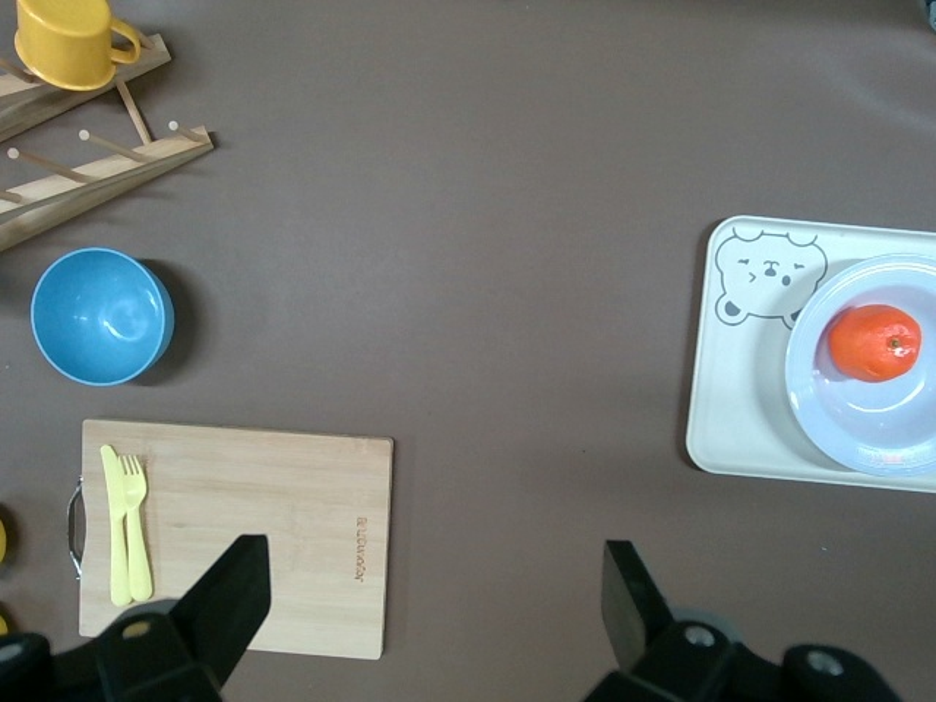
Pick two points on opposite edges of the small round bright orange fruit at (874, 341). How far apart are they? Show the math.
Physical span ≈ 7.5 cm
Opposite edges: (874, 304), (874, 380)
Apparent span = 380 - 304 = 76 px
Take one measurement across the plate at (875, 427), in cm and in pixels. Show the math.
Physical span ≈ 21.5 cm
Opposite edges: (860, 262), (860, 471)
Apparent span = 471 - 262 = 209 px
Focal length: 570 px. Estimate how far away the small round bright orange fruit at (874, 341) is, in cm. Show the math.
Depth = focal length · physical span / apparent span = 570 · 7.5 / 76 = 56.2 cm
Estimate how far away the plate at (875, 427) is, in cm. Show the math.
Depth = focal length · physical span / apparent span = 570 · 21.5 / 209 = 58.6 cm
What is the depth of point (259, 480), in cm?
59.3
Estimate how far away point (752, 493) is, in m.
0.60
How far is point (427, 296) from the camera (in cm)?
59.4
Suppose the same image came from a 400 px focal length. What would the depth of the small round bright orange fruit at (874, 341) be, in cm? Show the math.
Depth = focal length · physical span / apparent span = 400 · 7.5 / 76 = 39.5 cm
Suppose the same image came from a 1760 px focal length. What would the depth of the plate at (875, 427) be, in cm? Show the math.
Depth = focal length · physical span / apparent span = 1760 · 21.5 / 209 = 181.1 cm
